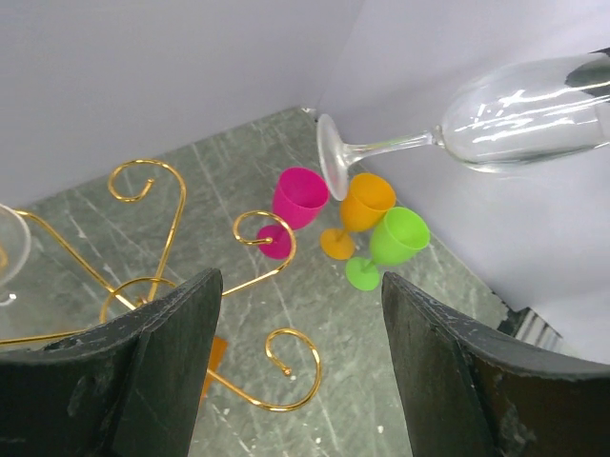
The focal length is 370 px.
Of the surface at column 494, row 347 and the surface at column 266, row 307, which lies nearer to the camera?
That's the surface at column 494, row 347.

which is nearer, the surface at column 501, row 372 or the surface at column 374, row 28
That's the surface at column 501, row 372.

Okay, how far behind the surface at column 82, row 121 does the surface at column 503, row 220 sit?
234mm farther.

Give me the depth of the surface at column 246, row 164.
It's roughly 792mm from the lens.

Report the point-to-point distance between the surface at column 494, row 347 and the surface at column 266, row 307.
It's about 571mm.

